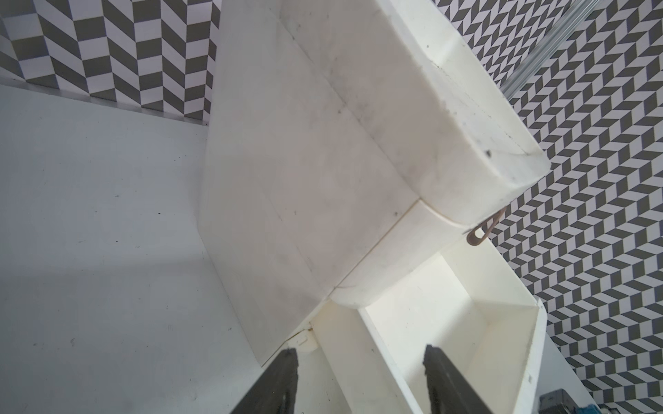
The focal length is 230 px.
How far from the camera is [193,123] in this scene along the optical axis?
375 millimetres

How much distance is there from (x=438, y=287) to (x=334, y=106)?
0.28 meters

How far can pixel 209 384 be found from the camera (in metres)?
0.20

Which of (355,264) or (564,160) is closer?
(355,264)

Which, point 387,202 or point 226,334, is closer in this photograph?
point 387,202

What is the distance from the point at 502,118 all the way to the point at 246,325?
0.35 m

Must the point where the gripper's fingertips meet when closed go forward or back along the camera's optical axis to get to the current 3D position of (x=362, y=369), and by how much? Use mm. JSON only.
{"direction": "forward", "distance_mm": 61}

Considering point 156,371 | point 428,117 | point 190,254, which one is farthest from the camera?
point 190,254

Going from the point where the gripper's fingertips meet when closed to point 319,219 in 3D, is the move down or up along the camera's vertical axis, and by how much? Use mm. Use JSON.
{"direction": "up", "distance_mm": 50}

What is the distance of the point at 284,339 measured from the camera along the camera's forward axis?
0.18m

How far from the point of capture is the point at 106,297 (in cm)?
19.8

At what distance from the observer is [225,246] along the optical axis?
216mm

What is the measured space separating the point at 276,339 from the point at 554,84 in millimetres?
848

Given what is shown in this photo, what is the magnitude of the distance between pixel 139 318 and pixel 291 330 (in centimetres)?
14.6

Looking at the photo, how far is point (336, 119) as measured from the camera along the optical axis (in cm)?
9.7

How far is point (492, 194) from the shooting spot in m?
0.08

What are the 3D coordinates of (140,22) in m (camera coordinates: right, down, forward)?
(-0.251, -0.222, 0.279)

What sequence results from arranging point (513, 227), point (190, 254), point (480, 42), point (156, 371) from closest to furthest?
1. point (156, 371)
2. point (190, 254)
3. point (480, 42)
4. point (513, 227)

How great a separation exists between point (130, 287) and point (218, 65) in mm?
197

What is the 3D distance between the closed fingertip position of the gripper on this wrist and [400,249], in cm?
4.4

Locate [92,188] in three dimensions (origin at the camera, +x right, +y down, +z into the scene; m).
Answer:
(-0.266, -0.030, 0.239)

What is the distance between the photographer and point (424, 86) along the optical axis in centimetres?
7.2

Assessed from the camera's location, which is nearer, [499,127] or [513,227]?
[499,127]

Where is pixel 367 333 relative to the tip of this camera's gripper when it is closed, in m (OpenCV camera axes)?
(0.011, 0.016, 0.050)

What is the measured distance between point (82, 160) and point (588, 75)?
37.67 inches

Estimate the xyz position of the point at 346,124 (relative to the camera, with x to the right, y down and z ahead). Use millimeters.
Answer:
(-1, -36, 94)

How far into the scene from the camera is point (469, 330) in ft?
0.96
